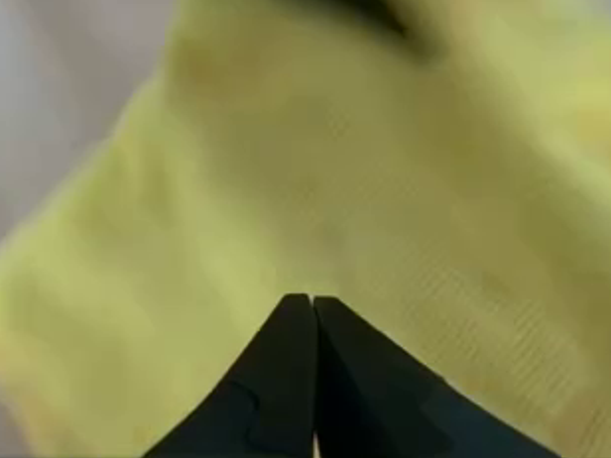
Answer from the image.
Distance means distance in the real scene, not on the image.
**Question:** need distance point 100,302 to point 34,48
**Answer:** 4.5 in

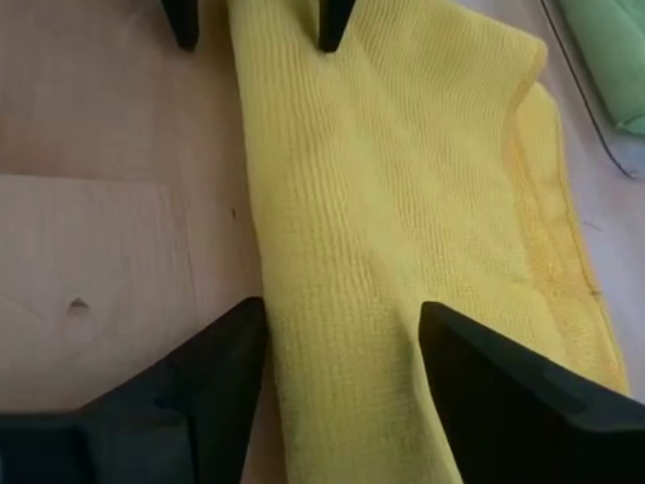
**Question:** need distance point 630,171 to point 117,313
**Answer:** 12.6 in

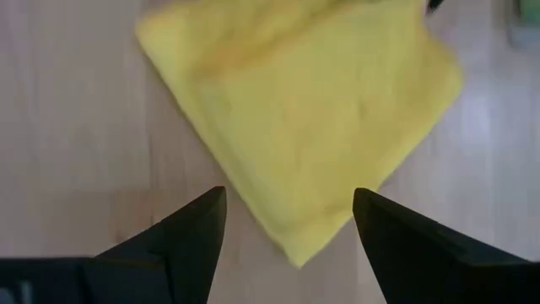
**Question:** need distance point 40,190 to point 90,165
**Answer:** 0.9 in

